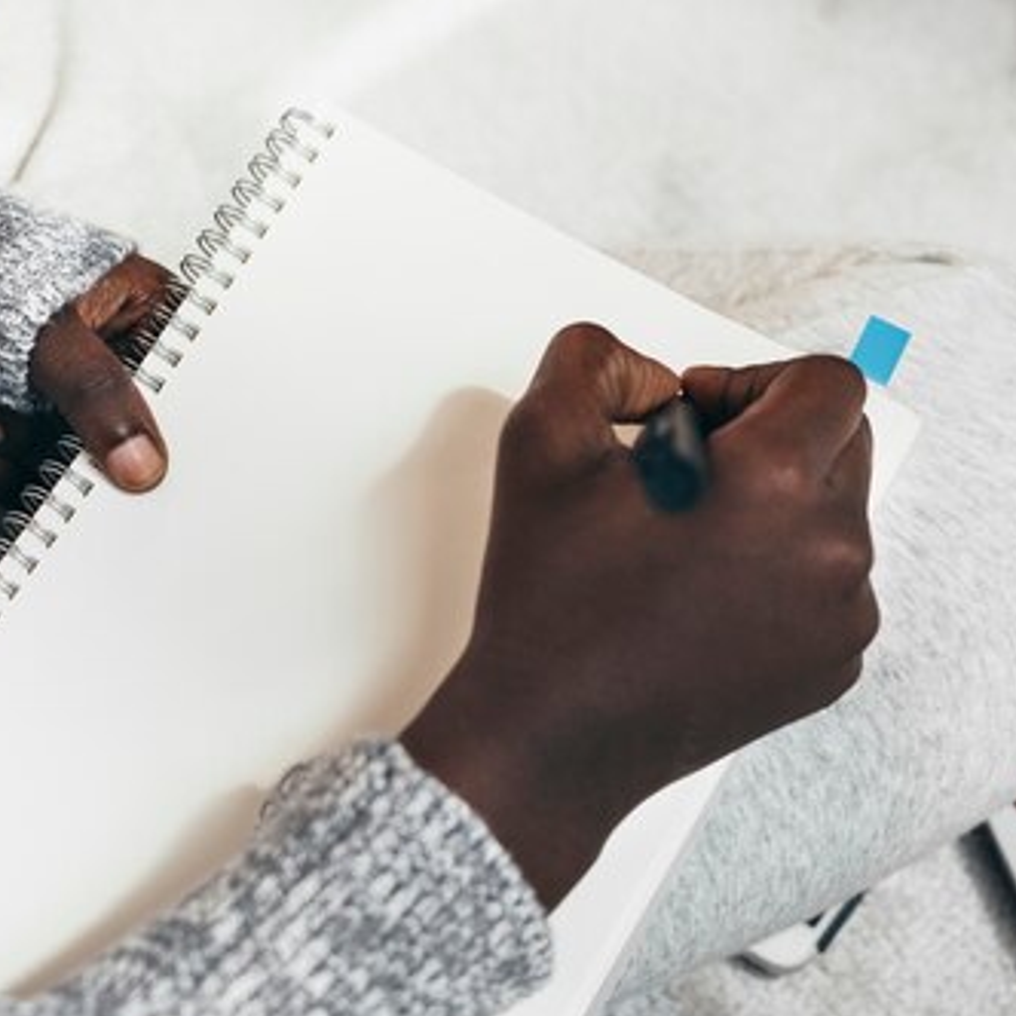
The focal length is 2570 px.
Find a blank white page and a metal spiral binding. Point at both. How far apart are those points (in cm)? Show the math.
Blank white page: pixel (280, 595), depth ≈ 67.3 cm
Metal spiral binding: pixel (74, 466), depth ≈ 68.0 cm
Offset in the image plane ≈ 6.5 cm
Depth offset = 68.0 − 67.3 = 0.7 cm
Total distance = √(offset in the image plane² + depth offset²) = √(6.5² + 0.7²) = 6.5 cm
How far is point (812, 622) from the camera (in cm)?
63.2
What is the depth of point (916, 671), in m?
0.741
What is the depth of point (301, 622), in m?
0.671
